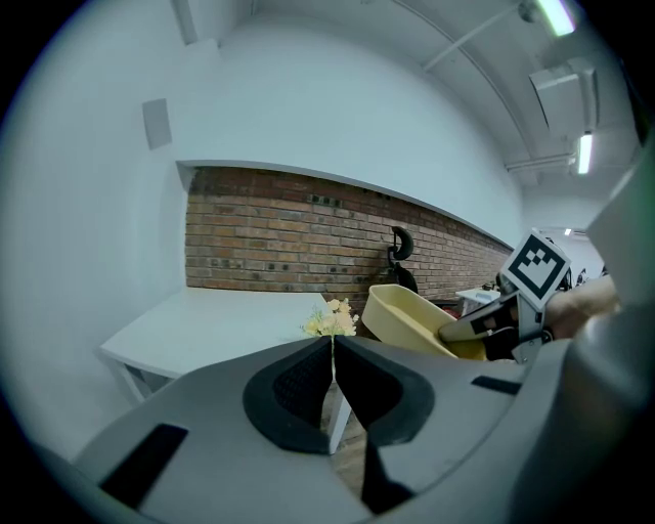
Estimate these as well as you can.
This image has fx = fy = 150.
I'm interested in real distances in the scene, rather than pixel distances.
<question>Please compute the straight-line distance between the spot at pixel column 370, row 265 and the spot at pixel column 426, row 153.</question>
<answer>951 millimetres.</answer>
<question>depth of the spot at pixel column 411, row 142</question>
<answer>851 millimetres.</answer>
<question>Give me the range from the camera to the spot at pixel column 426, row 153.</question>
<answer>900 millimetres.</answer>
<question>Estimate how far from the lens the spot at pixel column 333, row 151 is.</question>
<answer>710 millimetres.</answer>
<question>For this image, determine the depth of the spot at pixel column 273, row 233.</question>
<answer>820 millimetres.</answer>
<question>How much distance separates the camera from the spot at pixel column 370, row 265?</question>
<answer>1032 millimetres.</answer>
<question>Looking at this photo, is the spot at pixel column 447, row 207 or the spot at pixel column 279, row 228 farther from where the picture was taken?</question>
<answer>The spot at pixel column 447, row 207.</answer>
